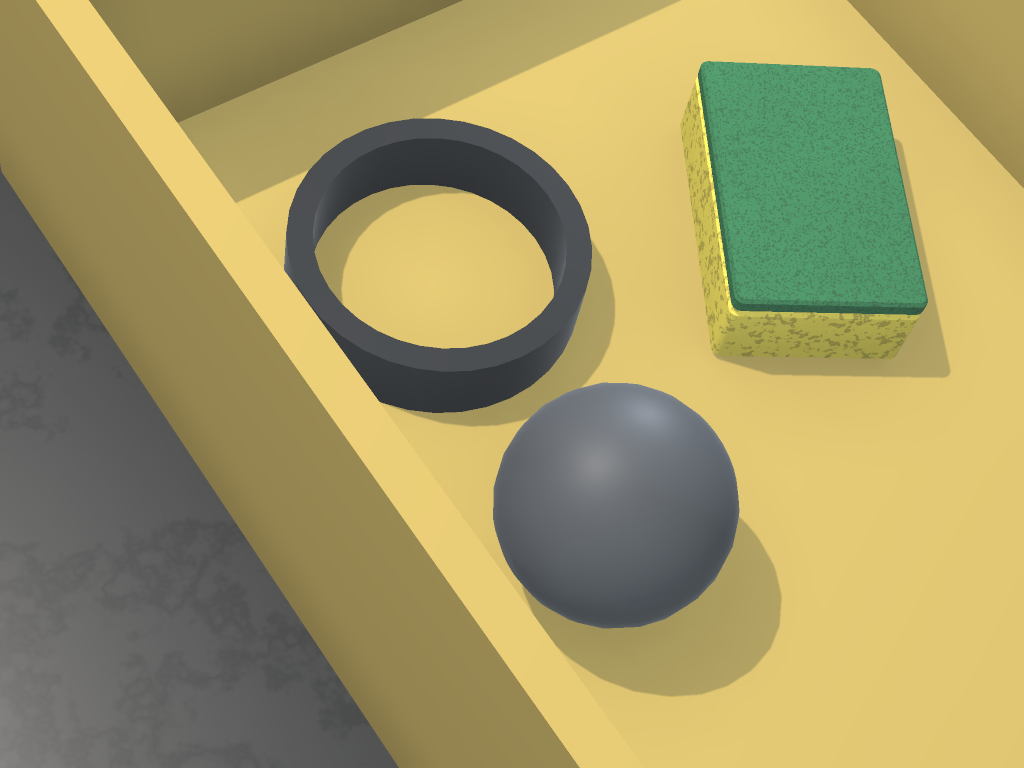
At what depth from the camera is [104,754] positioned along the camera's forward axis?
482 mm

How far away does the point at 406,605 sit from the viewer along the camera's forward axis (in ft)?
1.382

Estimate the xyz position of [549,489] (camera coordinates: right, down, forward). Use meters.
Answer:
(0.010, 0.027, 0.473)

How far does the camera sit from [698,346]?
0.570 m

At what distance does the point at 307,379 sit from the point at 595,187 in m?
0.210

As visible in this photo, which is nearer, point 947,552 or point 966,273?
point 947,552

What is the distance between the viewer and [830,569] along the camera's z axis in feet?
1.761

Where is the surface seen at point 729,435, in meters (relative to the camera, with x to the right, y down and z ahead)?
(0.066, 0.016, 0.555)

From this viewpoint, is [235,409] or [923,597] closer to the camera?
[235,409]

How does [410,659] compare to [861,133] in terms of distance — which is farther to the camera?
[861,133]

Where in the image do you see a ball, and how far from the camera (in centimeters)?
(616, 505), 46.7 centimeters

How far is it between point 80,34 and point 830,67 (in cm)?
25.3

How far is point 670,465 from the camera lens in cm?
47.2

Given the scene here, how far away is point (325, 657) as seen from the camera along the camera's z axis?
50.4cm

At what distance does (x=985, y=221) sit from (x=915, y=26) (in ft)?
0.241

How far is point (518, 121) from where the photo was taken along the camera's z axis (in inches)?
23.83

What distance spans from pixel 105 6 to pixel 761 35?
9.25 inches

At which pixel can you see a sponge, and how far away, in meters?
[800,212], 0.561 meters

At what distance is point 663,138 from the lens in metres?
0.610
